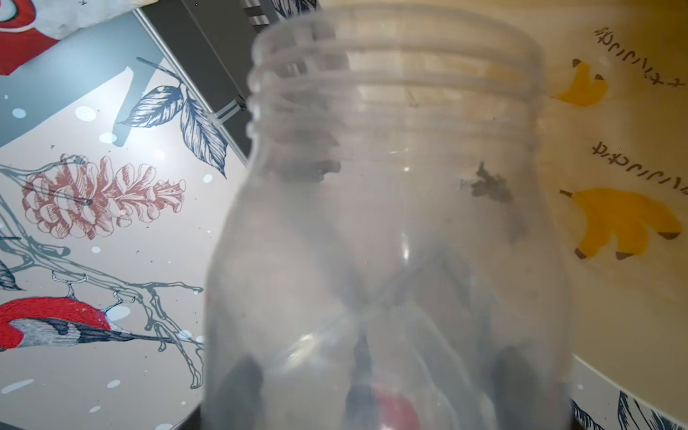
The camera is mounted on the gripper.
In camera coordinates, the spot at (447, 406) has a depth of 11.2 cm.
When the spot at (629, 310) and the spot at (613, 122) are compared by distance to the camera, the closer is the spot at (629, 310).
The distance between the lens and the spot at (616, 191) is 18.7 cm.
